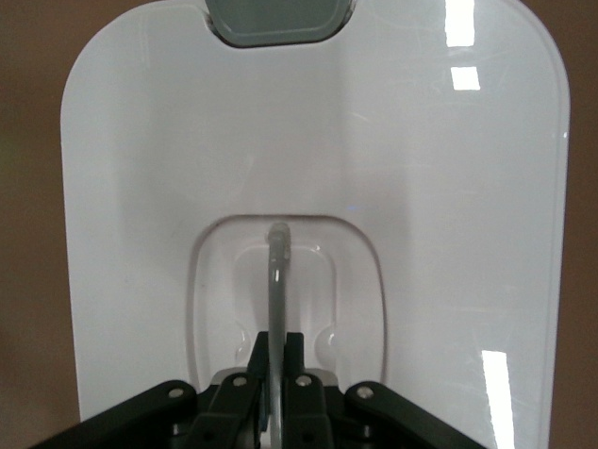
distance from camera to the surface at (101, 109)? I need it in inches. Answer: About 7.0 in from the camera.
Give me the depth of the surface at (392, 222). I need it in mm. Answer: Close to 163 mm.
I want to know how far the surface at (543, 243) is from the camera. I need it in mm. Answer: Depth: 158 mm.
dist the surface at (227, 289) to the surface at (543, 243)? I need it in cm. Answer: About 14.7 cm apart.
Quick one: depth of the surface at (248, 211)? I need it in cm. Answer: I'd say 17.5 cm.
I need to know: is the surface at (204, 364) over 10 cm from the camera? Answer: yes
